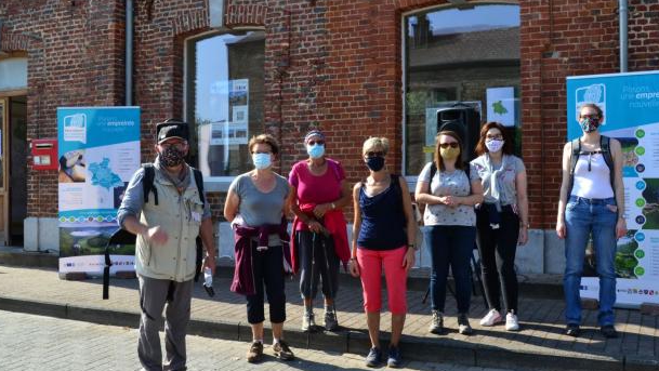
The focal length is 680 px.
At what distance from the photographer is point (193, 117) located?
11.0 m

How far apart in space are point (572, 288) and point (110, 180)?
20.9 feet

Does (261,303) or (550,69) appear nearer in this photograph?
(261,303)

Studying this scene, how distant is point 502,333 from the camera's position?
20.0ft

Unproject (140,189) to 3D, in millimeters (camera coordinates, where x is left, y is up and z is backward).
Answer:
(1388, -32, -4969)

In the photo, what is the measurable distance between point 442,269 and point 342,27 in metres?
4.48

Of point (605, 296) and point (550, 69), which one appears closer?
point (605, 296)

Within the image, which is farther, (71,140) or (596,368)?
(71,140)

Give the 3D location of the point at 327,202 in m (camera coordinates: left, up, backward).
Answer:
(0.02, -0.16, -6.18)

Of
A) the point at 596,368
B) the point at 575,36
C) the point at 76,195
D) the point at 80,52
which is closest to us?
the point at 596,368

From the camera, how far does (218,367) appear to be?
575 cm

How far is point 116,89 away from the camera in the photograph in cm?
1100

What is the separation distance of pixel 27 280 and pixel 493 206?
22.3ft

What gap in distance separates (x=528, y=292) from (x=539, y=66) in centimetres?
273

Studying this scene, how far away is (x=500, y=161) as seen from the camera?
639 cm

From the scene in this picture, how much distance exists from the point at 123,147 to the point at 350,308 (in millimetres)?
4255

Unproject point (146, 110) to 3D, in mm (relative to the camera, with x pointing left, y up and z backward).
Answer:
(2964, 1211, -10974)

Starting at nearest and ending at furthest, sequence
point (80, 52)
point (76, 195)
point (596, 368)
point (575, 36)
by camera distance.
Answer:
point (596, 368) → point (575, 36) → point (76, 195) → point (80, 52)

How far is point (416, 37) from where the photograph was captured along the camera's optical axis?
9.35 meters

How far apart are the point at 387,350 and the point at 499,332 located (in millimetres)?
1061

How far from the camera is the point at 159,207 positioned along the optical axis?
5.03m

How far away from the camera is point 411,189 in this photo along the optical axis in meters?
8.93

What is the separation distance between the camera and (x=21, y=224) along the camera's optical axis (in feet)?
41.6
